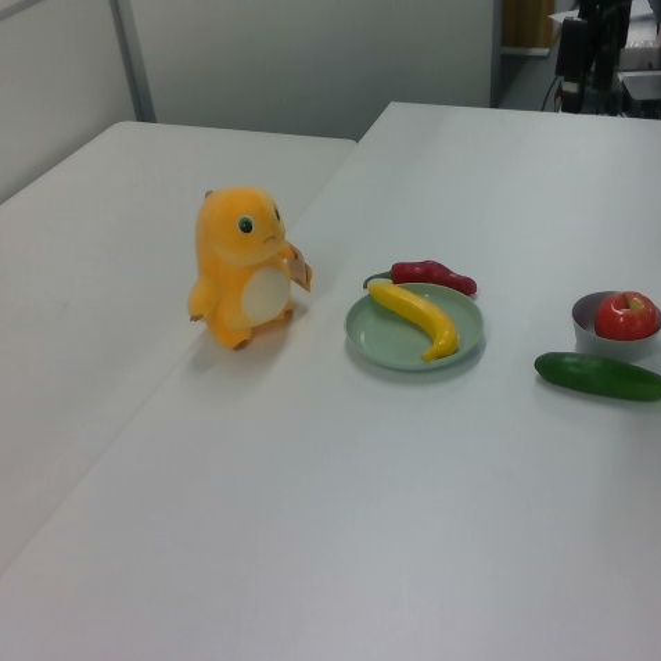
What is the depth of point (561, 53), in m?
0.893
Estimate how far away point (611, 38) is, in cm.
96.1
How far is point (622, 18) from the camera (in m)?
0.966
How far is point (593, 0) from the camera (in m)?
0.883
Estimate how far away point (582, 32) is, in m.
0.873
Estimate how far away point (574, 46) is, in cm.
88.3
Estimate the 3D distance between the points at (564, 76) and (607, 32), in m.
0.067
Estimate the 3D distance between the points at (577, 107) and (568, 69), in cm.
5.1
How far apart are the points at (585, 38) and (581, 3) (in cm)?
4.5
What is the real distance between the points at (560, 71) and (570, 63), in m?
0.026
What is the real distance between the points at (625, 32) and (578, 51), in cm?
13.7
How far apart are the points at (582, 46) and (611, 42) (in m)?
0.103
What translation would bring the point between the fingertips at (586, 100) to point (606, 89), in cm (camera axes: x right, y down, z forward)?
3.0, -2.0, 2.5
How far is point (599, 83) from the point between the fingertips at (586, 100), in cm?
4.4
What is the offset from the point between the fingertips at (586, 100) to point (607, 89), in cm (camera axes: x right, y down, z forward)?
3.1, -2.0, 2.4
